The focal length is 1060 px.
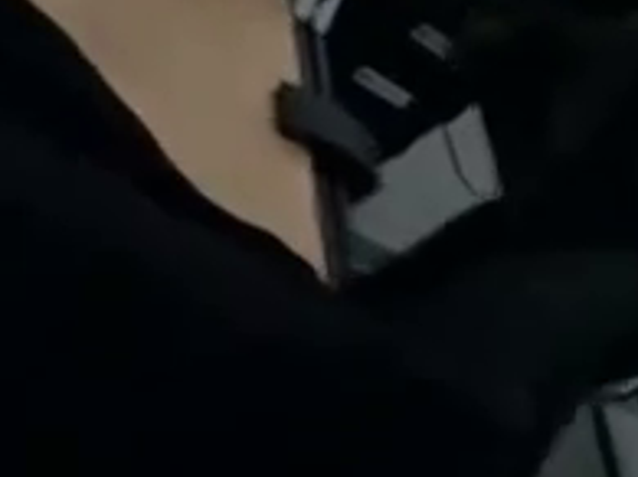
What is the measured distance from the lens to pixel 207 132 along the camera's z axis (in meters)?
0.402

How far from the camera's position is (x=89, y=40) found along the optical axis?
1.238 ft

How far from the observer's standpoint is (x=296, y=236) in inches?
16.10

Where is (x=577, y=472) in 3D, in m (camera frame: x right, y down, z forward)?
(0.545, 0.498, 2.251)

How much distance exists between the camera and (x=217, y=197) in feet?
1.264

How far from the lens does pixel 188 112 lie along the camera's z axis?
399 mm

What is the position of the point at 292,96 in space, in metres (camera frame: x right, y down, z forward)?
(-0.012, -0.058, 0.449)

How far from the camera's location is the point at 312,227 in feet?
1.380

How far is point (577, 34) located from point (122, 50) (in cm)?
18.3

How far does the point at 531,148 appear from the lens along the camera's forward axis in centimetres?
27.5

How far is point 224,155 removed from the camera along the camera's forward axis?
1.319 ft

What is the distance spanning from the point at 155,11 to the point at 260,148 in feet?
0.217

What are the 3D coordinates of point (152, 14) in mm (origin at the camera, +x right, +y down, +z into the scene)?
(-65, -85, 414)

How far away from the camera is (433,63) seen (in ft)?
2.197
